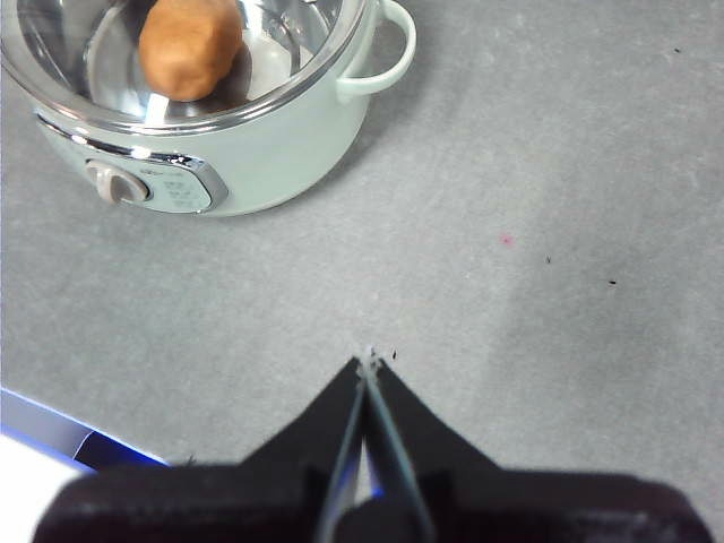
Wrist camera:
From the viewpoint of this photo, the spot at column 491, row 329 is 0.402 m away.
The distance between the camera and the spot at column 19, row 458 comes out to 0.360 m.
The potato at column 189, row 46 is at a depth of 0.343 m.
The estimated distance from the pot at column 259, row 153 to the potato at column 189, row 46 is 0.094 m.
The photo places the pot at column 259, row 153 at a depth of 0.322 m.
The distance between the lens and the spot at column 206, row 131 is 0.290 m.
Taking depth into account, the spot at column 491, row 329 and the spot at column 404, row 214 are 0.118 m apart.
